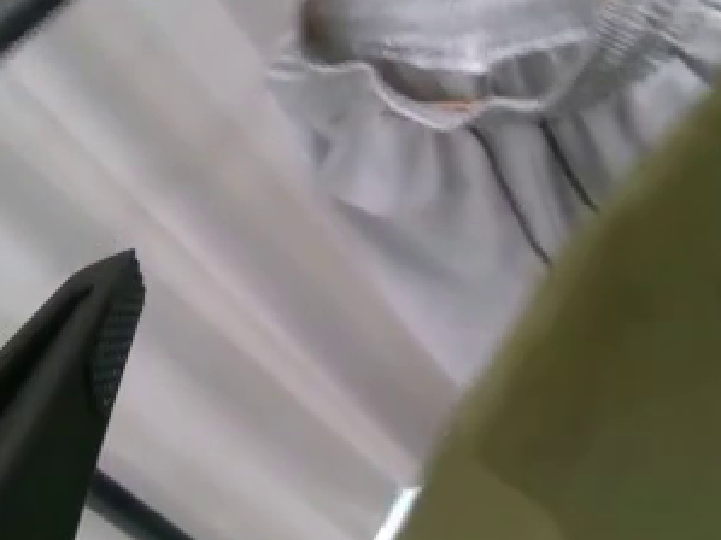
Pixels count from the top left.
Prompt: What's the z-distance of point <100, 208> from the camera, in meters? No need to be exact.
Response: 1.00 meters

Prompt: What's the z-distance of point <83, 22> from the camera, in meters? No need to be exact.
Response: 0.92 meters

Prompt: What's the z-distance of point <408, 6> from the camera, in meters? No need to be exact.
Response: 0.47 meters

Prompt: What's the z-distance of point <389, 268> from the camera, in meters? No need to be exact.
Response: 0.59 meters

